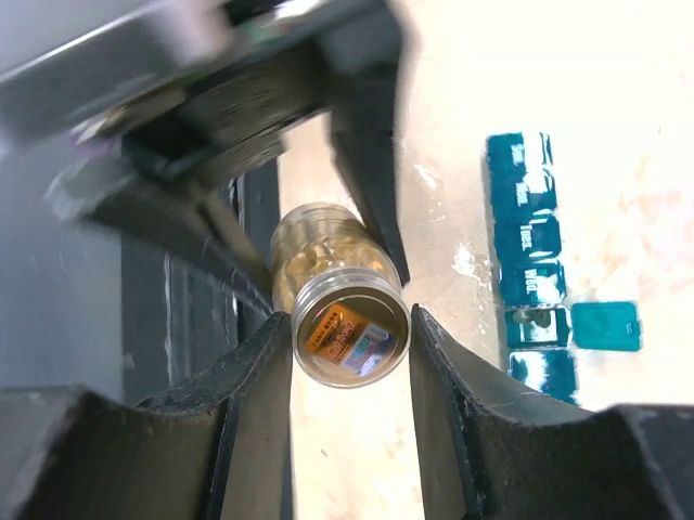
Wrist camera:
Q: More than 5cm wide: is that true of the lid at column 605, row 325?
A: Nope.
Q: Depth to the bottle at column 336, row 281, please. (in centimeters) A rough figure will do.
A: Around 13cm.
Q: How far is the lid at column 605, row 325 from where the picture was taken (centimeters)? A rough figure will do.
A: Around 24cm.
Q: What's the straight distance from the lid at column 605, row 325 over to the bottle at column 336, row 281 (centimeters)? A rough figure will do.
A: Around 19cm.
